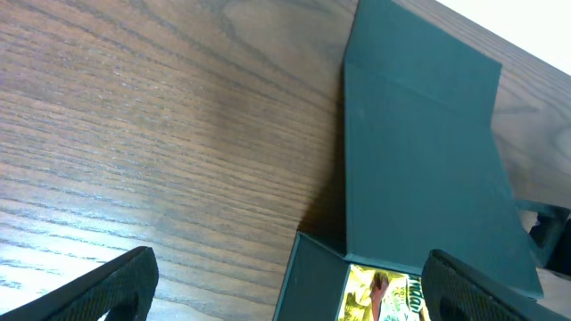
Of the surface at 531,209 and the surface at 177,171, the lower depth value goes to the surface at 177,171.
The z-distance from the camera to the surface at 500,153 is 0.35 m.
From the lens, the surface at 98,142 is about 0.21 m away.
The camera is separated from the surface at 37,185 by 0.20 m.
